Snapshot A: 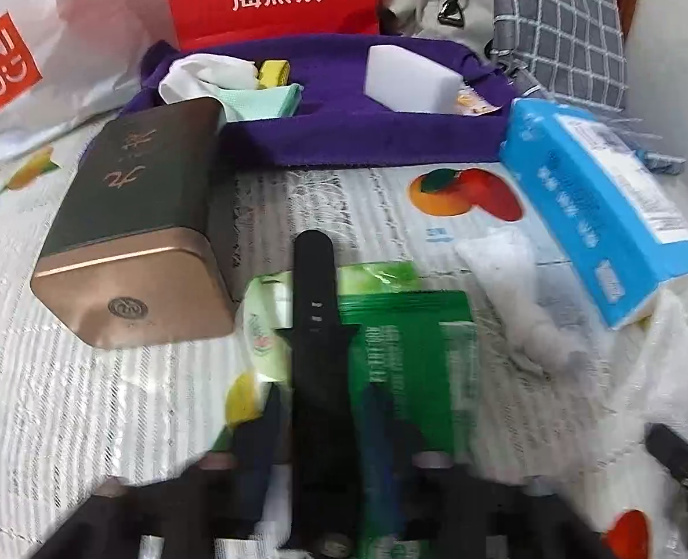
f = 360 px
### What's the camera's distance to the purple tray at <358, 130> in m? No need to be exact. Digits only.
0.21

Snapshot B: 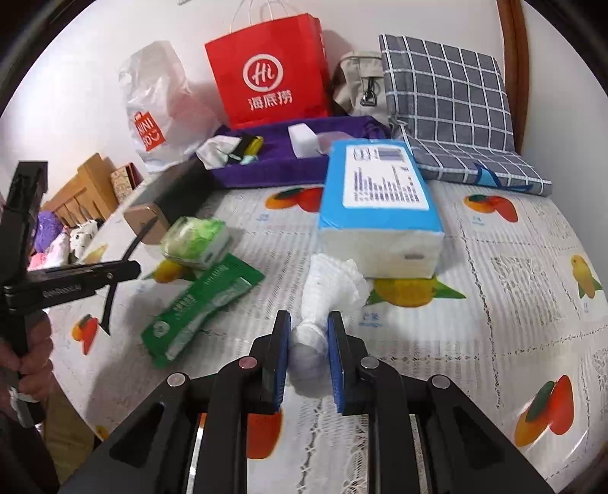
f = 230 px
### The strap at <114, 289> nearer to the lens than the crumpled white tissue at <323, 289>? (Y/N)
N

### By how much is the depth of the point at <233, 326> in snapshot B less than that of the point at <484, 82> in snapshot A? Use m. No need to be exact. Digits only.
0.12

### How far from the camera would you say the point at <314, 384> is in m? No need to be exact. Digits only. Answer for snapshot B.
0.10

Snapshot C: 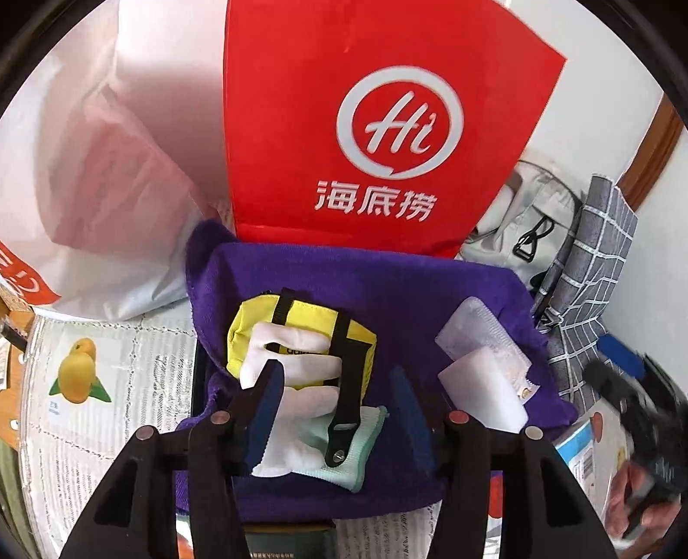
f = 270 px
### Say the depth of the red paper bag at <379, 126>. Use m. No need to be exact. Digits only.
0.15

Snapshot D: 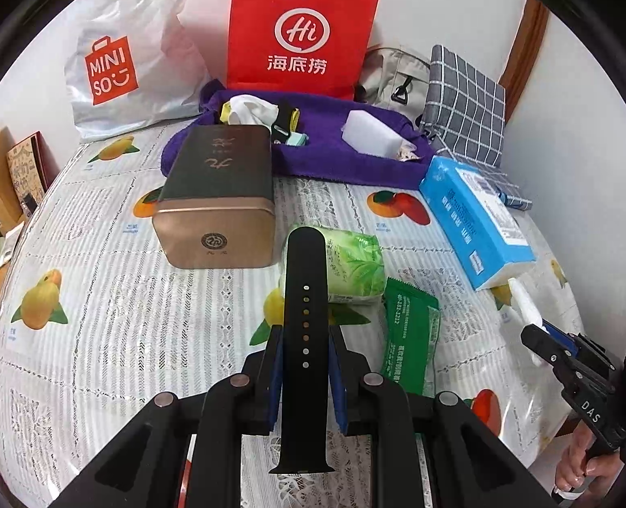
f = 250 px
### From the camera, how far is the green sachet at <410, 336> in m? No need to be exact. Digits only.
0.17

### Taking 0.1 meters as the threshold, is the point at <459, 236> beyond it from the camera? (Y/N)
Y

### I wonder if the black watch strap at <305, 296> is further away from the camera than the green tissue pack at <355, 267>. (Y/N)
N

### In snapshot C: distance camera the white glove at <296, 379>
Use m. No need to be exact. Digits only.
0.15

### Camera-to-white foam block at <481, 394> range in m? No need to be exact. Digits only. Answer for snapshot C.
0.17

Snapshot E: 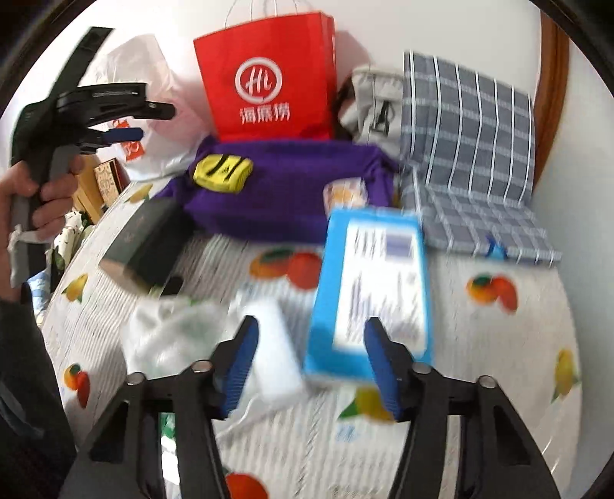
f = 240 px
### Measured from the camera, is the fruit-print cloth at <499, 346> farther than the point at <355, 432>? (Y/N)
Y

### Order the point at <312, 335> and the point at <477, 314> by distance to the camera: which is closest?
point at <312, 335>

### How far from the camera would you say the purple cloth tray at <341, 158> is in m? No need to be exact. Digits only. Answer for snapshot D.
0.25

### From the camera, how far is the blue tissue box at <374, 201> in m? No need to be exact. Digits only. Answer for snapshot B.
0.16

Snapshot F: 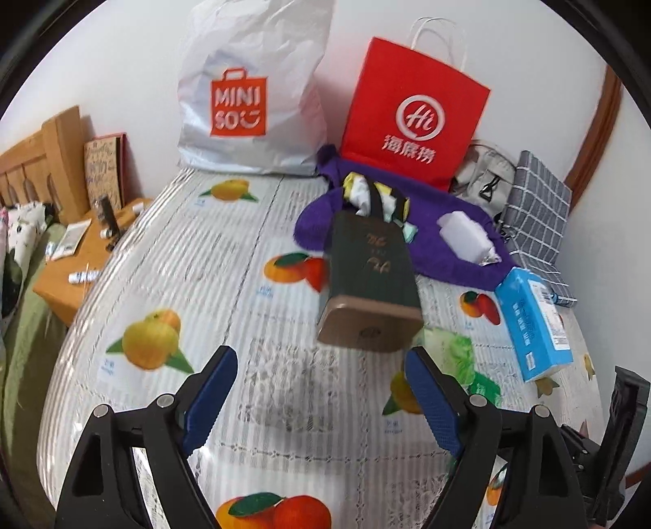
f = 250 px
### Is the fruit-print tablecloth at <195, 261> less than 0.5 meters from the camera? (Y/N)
Y

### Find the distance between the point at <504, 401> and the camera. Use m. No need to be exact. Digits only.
0.21

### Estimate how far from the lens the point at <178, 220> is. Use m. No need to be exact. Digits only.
0.28

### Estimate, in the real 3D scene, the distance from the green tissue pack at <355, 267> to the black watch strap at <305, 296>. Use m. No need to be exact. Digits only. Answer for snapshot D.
0.07

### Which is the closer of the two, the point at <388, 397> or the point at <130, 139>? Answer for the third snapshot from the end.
point at <388, 397>

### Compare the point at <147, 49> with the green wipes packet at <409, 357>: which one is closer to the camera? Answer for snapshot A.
green wipes packet at <409, 357>

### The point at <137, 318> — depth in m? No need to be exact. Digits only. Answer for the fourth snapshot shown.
0.14

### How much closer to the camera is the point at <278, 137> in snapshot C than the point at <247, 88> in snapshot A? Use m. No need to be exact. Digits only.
0.09

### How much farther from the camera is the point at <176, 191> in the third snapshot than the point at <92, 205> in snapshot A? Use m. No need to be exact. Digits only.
0.04

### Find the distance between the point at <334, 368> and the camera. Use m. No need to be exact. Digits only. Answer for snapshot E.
0.14

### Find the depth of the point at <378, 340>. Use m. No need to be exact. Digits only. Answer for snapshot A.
0.14

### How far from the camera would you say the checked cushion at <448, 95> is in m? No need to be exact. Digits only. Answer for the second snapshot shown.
0.28

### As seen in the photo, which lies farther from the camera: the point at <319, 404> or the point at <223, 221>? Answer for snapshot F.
point at <223, 221>

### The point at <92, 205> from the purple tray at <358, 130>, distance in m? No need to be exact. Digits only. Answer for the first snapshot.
0.16

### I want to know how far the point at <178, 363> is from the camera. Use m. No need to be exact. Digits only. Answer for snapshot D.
0.13

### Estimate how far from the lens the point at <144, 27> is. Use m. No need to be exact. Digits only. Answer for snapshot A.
0.28

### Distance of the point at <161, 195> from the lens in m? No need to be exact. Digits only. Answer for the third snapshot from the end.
0.14

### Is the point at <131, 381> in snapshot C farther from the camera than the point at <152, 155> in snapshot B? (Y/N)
N

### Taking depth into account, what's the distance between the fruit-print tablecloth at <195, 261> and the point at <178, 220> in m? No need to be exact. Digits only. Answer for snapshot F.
0.08

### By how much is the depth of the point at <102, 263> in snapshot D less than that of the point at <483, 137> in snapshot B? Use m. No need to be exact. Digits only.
0.14

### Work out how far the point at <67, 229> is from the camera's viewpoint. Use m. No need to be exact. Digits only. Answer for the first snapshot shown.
0.11

